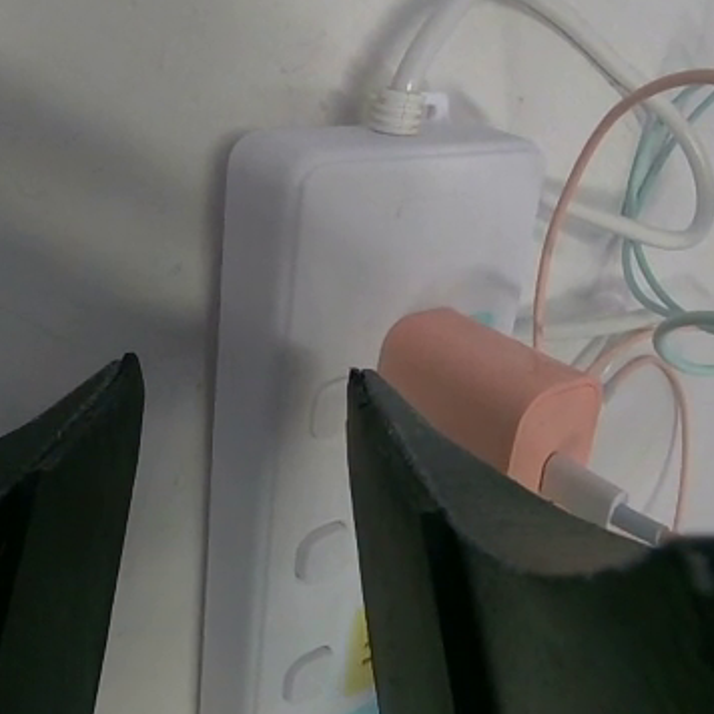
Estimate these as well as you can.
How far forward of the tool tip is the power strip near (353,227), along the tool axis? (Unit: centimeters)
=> Approx. 3.5 cm
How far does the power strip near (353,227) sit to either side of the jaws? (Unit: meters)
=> Right 0.022 m
